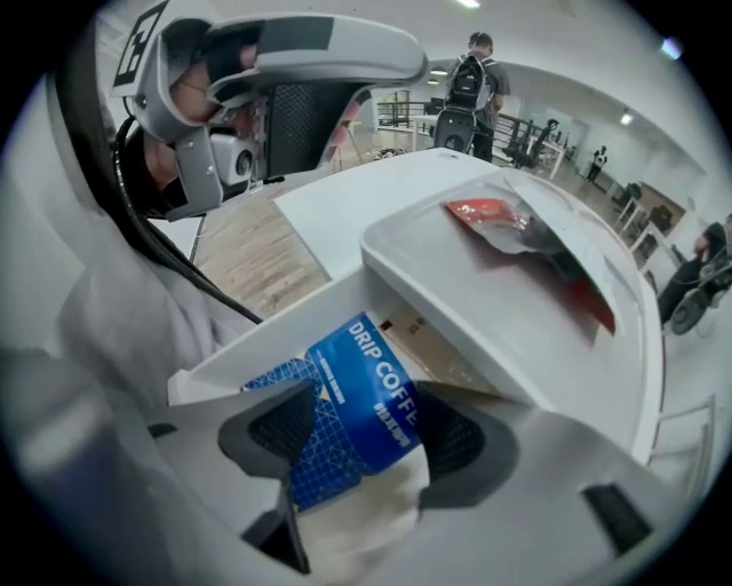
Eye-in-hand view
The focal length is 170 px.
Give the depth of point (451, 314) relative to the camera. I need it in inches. 2.5
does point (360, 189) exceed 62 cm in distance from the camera Nope
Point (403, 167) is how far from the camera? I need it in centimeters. 36.6
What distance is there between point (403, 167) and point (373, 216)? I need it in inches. 9.5
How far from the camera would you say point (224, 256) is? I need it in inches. 59.4
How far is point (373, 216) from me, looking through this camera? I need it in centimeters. 25.1
